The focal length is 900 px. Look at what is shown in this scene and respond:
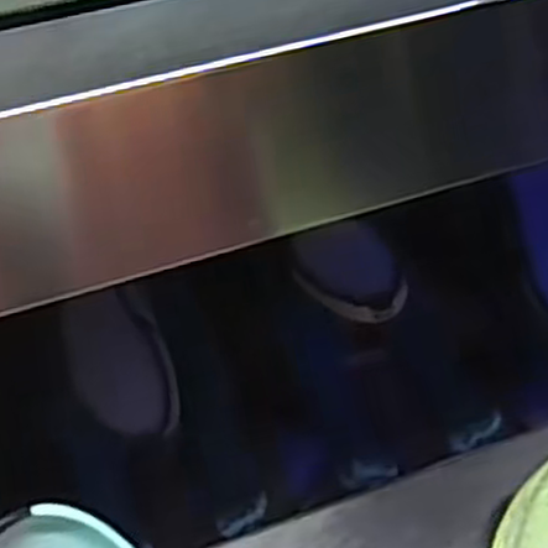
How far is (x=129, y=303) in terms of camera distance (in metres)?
0.717

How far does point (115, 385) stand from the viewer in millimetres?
707

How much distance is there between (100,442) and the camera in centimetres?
70.2

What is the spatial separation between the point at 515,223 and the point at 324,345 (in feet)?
0.646

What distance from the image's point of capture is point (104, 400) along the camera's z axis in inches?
27.82

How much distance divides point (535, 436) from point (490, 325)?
0.520ft

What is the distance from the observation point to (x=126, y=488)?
0.698 meters

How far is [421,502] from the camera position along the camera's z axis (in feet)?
2.069

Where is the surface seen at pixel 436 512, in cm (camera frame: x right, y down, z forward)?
(10.7, 15.6, 63.0)

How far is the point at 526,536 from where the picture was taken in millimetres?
605

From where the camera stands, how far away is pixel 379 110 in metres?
0.697

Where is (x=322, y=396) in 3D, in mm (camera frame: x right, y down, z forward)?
(40, 101, 785)

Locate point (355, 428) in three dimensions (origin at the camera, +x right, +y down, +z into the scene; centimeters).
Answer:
(6.8, 12.7, 78.5)

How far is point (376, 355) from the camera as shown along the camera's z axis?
0.787 m
